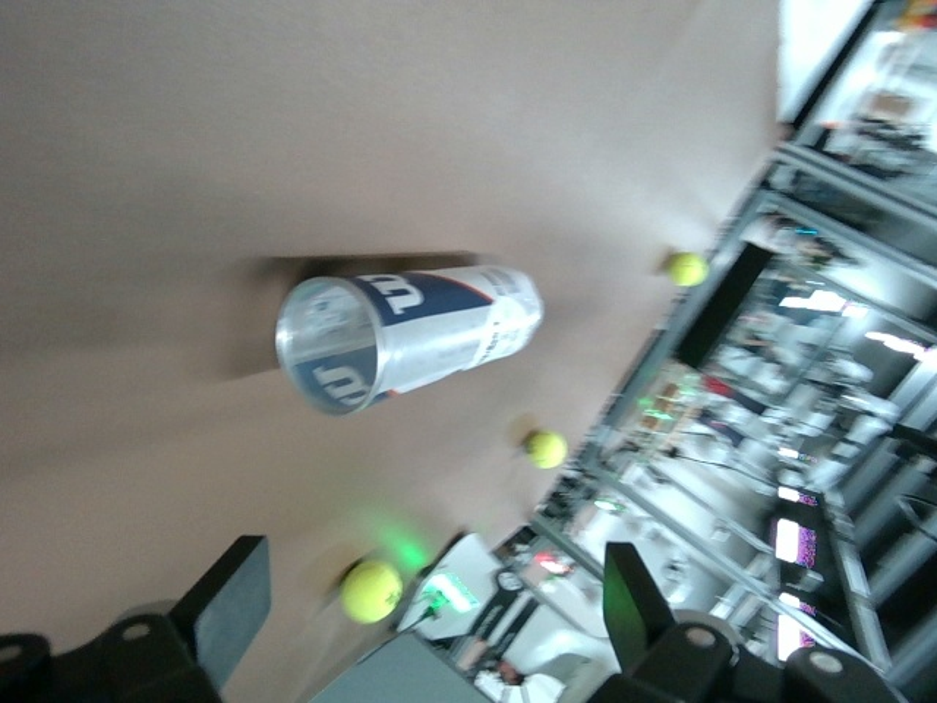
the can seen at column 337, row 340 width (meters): 0.068
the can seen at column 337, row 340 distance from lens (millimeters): 334
